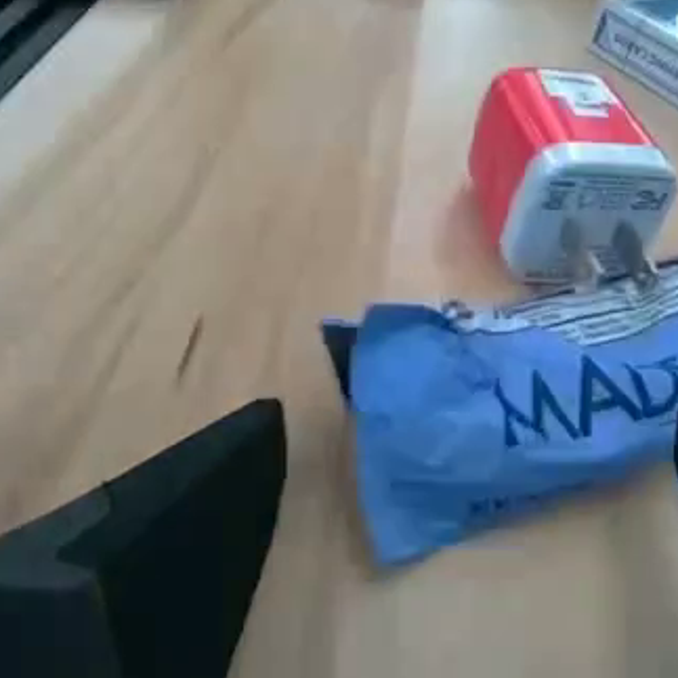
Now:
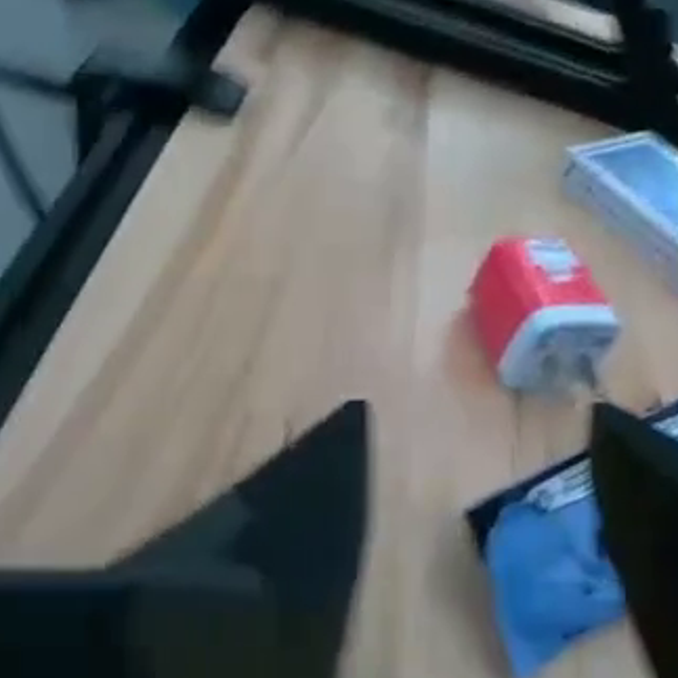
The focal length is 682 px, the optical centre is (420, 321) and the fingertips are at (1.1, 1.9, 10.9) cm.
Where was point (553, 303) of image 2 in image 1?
[572, 139]
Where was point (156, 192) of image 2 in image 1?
[54, 69]
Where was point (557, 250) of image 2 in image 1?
[583, 83]
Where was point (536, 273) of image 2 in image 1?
[550, 104]
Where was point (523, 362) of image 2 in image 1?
[531, 227]
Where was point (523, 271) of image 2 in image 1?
[532, 101]
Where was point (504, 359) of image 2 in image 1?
[507, 230]
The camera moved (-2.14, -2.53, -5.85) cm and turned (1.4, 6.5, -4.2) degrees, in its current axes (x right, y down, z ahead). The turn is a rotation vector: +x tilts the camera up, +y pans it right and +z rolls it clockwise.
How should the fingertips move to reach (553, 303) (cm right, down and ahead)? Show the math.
Match in image 1: (572, 139)
Lens distortion: small
With the camera's turn undone = (572, 139) rotated by (-1.4, -6.5, 4.2) degrees = (504, 169)
Shift in y = 169 - 303 = -134 px
Pixels from centre = 169 - 321 = -152 px
Depth = (focal length · move down - pixels from centre · move ahead) / shift = (682 · (-2.53) - (-152) · (-5.85)) / (-134) = (-1725.46 - 889.2) / (-134) = -2614.66 / (-134) = 19.5 cm
Right of the camera = (x - centre x) · depth / focal length = (553 - 420) · 19.5 / 682 = 3.8 cm
Down from the camera = (y - centre y) · depth / focal length = (303 - 321) · 19.5 / 682 = -0.5 cm
From the fingertips = (right, down, depth) - fingertips = (3.8, -0.5, 19.5) - (1.1, 1.9, 10.9) = (2.7, -2.4, 8.6) cm
Is that point where the fingertips would close? no
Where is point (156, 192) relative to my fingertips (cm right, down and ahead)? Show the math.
Match in image 1: (54, 69)
Lens distortion: small
With the camera's turn undone = (54, 69) rotated by (-1.4, -6.5, 4.2) degrees = (-28, 40)
Shift in x = -28 - 156 = -184 px
Pixels from centre = -28 - 420 = -448 px
Depth = (focal length · move right - pixels from centre · move ahead) / shift = (682 · (-2.14) - (-448) · (-5.85)) / (-184) = (-1459.48 - 2620.8) / (-184) = -4080.28 / (-184) = 22.2 cm
Right of the camera = (x - centre x) · depth / focal length = (156 - 420) · 22.2 / 682 = -8.6 cm
Down from the camera = (y - centre y) · depth / focal length = (192 - 321) · 22.2 / 682 = -4.2 cm
From the fingertips = (right, down, depth) - fingertips = (-8.6, -4.2, 22.2) - (1.1, 1.9, 10.9) = (-9.7, -6.1, 11.3) cm
Is that point where the fingertips would close? no
